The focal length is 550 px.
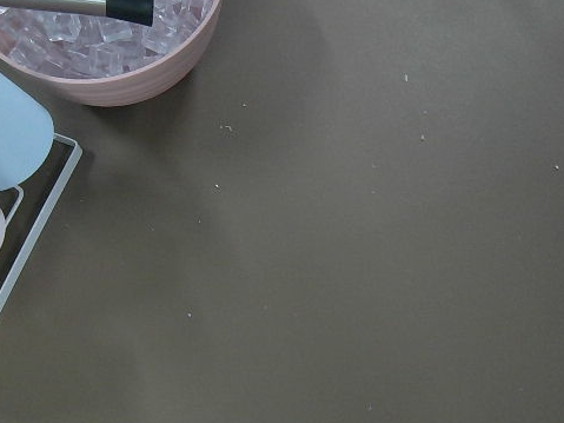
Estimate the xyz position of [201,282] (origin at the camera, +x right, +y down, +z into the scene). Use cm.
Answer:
(-6.3, 5.6, 42.9)

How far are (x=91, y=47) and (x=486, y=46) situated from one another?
34.7cm

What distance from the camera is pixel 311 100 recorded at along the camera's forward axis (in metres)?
0.489

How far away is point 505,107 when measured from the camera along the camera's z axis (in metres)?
0.492

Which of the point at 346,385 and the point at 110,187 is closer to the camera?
the point at 346,385

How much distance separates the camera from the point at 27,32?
1.399 feet

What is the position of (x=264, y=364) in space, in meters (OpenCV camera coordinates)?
(-0.013, 0.116, 0.409)

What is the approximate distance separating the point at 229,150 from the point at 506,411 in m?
0.296

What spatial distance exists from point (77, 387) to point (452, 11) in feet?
1.518

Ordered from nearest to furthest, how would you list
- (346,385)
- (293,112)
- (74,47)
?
(346,385) → (74,47) → (293,112)

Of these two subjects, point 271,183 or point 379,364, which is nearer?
point 379,364

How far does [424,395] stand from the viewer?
15.97 inches

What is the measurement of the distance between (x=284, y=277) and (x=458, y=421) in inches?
6.49

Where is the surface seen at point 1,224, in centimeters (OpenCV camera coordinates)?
(-18.7, 0.8, 35.5)

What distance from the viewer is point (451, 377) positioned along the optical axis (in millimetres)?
411

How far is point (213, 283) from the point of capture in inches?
16.87

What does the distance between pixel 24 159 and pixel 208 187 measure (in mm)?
150

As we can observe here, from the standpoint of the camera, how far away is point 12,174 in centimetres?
35.6

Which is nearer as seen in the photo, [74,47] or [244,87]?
[74,47]

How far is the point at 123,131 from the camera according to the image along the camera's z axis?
47.2 centimetres

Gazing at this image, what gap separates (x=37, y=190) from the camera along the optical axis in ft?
1.471

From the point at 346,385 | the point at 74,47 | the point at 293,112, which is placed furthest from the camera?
the point at 293,112

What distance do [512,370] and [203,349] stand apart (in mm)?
232
